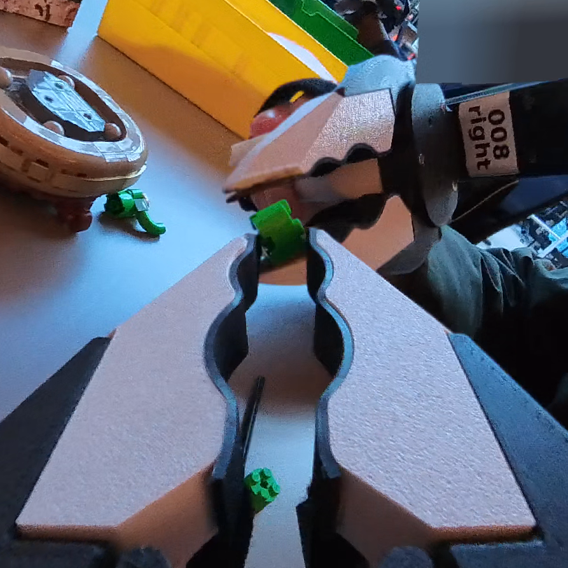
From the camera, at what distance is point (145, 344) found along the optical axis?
0.094m

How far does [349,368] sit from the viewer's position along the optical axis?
88 mm

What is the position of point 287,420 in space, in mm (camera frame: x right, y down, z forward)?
(3, 76, 289)

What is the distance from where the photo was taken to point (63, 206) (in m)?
0.277

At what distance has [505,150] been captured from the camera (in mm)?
250

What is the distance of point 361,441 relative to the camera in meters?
0.075

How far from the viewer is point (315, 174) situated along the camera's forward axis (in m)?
0.185

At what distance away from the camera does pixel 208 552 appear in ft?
0.665

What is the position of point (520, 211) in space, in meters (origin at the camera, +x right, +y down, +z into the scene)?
(0.513, -0.159, 1.100)

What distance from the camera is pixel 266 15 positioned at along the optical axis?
658mm

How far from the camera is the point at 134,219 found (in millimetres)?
333
